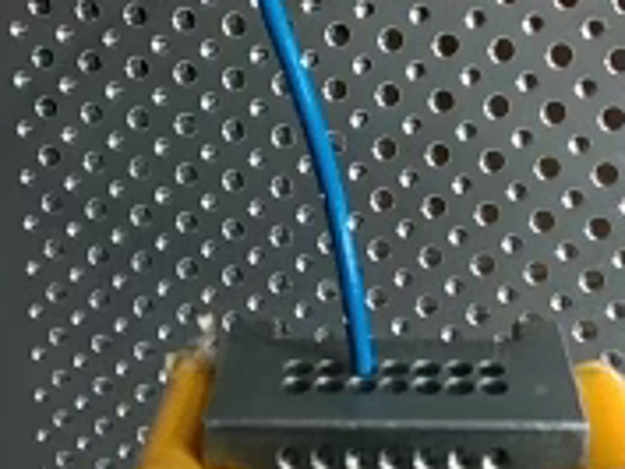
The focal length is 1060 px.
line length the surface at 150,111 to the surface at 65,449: 165mm
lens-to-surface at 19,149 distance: 442mm
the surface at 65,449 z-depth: 483mm
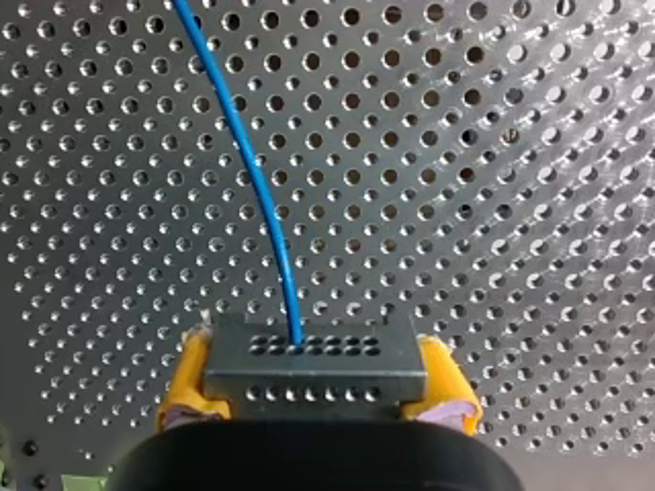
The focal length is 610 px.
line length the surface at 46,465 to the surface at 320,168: 299mm
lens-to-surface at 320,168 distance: 336mm
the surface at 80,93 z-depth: 335mm
